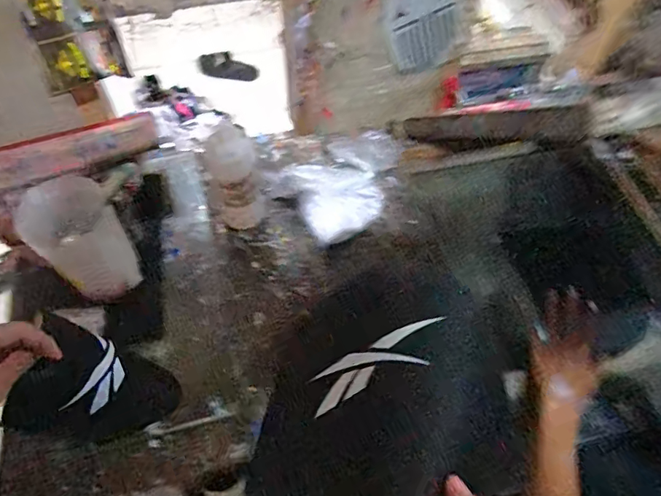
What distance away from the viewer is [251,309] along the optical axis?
2.825 ft

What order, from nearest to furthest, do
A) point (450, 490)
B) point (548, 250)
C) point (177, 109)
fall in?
point (450, 490) < point (548, 250) < point (177, 109)

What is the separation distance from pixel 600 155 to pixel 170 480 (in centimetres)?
104.5

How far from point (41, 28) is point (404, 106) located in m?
0.755

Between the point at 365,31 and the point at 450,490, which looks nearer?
the point at 450,490

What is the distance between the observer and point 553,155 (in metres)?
1.092

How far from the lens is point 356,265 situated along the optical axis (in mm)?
895

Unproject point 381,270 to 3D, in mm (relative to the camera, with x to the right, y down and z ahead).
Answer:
(93, 42, 897)

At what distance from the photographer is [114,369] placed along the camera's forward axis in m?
0.485

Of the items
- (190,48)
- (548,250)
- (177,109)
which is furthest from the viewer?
(190,48)

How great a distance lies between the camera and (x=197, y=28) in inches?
79.56

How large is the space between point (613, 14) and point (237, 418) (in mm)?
1182

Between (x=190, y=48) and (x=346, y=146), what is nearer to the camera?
(x=346, y=146)

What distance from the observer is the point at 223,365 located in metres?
0.799

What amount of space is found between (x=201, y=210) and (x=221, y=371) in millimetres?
330

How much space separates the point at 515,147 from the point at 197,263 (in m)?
0.746

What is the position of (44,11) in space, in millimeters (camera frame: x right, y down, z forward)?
(-423, -350, 693)

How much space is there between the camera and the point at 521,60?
1294mm

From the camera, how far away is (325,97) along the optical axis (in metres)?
1.074

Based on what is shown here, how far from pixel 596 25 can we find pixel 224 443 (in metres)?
1.245

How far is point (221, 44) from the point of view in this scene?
195.1 cm

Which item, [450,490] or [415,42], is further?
[415,42]

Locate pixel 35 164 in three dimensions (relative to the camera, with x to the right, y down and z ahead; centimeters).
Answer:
(-53.4, -15.1, 84.5)
